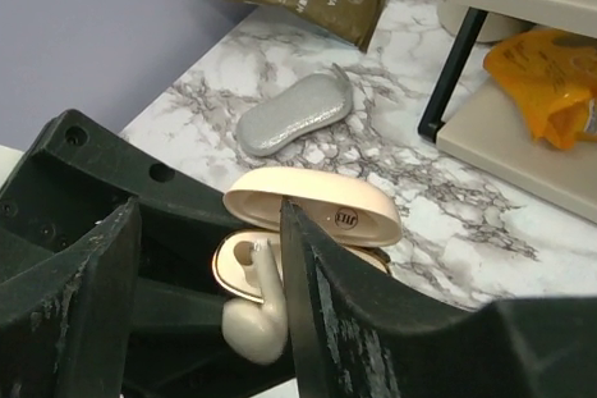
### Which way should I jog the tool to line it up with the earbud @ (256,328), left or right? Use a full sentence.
In the photo, the earbud @ (256,328) is found to the right of the gripper.

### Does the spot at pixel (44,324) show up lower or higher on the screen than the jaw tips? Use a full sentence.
In the image, the spot at pixel (44,324) appears lower than the jaw tips.

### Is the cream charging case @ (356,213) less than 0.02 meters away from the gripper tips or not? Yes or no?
no

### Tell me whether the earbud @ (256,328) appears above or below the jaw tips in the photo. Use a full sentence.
The earbud @ (256,328) appears below the jaw tips in the photo.

